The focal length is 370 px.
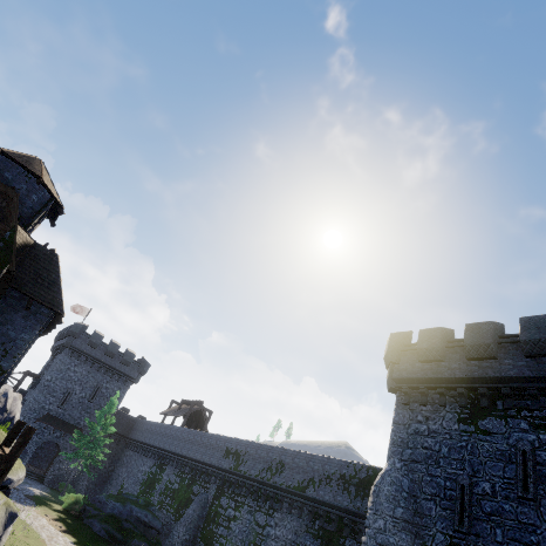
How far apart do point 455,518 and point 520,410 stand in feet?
17.1

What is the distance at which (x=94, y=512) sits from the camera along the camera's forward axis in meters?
33.0

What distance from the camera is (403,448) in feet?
64.1

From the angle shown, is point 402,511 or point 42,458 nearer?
point 402,511

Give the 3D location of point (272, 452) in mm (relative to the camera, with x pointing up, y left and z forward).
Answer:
(-13827, 125, 29966)

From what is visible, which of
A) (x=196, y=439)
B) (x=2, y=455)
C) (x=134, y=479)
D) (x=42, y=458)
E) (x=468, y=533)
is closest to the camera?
(x=2, y=455)

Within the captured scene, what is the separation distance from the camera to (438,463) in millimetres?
17898

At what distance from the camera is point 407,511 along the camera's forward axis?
17.6 metres

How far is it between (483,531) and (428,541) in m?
2.36

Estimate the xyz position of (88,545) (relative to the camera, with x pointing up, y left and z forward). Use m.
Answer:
(-18.50, 12.67, 26.35)

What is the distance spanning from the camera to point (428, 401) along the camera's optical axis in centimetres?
1996

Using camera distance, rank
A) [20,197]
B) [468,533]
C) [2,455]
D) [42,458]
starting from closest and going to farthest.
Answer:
[2,455] → [468,533] → [20,197] → [42,458]

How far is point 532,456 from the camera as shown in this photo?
1542 cm

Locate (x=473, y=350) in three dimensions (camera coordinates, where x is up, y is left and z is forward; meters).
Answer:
(-3.69, -9.66, 18.71)

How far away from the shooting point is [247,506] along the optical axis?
29.4m

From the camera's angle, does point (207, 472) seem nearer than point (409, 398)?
No

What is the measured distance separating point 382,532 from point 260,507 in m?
13.6

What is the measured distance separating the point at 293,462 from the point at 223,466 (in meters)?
8.61

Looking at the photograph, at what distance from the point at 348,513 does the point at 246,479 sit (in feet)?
34.2

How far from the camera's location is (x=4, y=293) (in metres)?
17.7

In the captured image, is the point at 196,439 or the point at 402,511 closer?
the point at 402,511

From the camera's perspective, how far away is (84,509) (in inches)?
1333

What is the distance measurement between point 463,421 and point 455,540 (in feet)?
15.4
